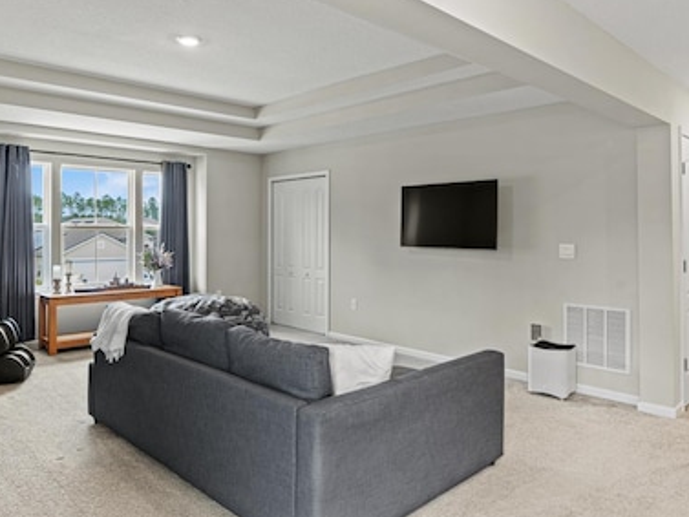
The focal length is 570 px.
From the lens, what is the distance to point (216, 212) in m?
7.15

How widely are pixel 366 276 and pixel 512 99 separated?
2584 millimetres

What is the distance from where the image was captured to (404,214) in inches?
227

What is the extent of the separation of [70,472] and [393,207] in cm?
401

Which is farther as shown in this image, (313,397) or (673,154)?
(673,154)

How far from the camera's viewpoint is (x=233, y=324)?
9.54 ft

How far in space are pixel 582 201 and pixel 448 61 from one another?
164 cm

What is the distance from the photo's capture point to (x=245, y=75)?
453 centimetres

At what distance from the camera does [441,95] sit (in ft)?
15.2

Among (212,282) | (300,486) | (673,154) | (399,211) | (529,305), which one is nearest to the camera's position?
(300,486)

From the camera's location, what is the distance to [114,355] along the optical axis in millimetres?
3297

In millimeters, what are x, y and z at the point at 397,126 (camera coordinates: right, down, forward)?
(524, -1331, 5695)

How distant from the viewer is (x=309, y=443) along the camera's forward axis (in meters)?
2.21

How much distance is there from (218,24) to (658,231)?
3.33 metres

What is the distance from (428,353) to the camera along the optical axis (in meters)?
5.80

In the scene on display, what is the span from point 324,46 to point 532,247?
8.21 ft

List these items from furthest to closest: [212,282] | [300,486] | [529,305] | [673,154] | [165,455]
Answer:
[212,282], [529,305], [673,154], [165,455], [300,486]

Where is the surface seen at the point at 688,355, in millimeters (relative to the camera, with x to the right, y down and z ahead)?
(2578, 723, 4475)

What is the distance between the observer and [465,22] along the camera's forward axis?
7.11 ft

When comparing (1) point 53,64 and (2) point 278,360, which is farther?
(1) point 53,64

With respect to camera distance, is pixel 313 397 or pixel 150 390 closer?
pixel 313 397

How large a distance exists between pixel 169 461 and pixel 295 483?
1.00 m

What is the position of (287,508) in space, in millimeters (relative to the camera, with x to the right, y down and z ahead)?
(-232, 999, 2300)
